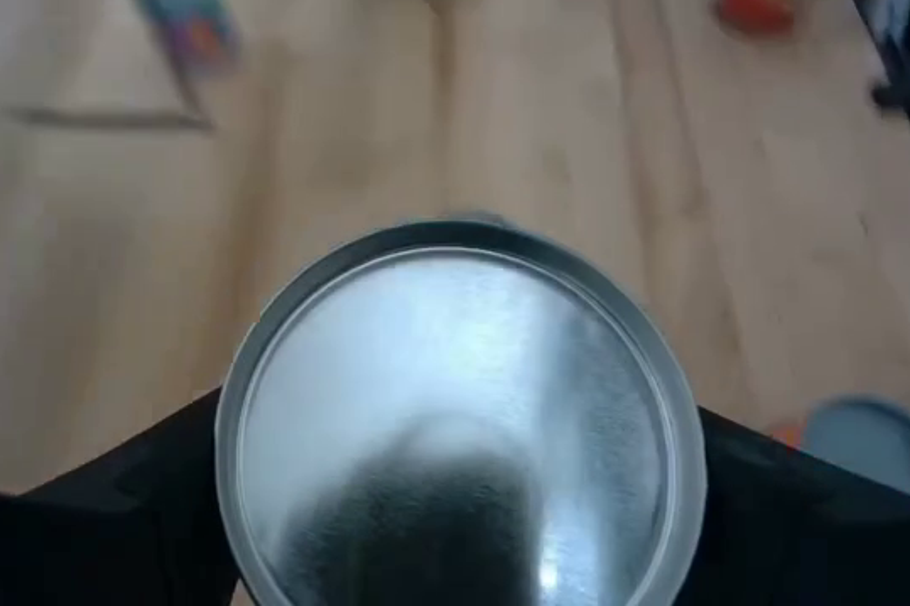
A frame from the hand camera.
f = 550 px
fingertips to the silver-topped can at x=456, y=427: 1 in
